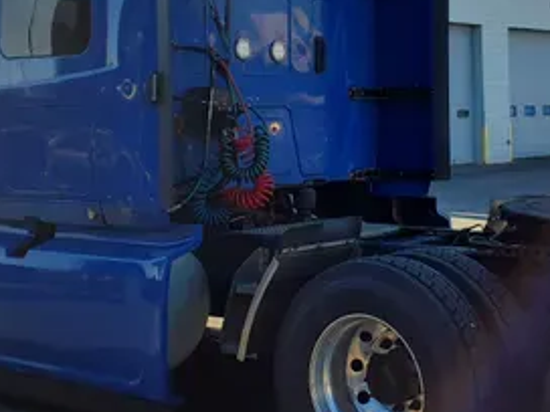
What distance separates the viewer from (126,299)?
5017 mm

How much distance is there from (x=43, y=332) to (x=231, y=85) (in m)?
1.59

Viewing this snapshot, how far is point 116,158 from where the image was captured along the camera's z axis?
524 centimetres

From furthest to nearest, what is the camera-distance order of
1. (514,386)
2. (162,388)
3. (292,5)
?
(292,5) → (162,388) → (514,386)

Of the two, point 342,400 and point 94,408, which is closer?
point 342,400

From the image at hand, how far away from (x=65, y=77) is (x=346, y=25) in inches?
67.8

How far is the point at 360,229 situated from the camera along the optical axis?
5.61 m

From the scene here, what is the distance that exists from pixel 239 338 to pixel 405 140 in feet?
6.74

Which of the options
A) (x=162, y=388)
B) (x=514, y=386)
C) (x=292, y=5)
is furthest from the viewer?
(x=292, y=5)

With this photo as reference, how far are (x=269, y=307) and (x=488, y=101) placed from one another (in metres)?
24.5

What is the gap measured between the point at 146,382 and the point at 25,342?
0.95 metres

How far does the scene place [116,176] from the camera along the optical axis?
5258 mm

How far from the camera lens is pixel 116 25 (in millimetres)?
5110

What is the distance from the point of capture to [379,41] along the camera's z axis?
6.31 meters

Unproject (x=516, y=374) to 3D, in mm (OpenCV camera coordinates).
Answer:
(986, 684, 4201)

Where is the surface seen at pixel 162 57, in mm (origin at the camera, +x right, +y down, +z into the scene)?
(-540, -721, 4977)

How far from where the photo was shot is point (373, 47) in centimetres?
631

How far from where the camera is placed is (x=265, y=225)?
225 inches

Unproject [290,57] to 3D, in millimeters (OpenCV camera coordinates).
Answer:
(87, -853, 5849)

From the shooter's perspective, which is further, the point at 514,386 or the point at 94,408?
the point at 94,408

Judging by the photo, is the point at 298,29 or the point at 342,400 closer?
the point at 342,400

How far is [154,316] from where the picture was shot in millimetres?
4904

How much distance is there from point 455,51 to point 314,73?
2241cm
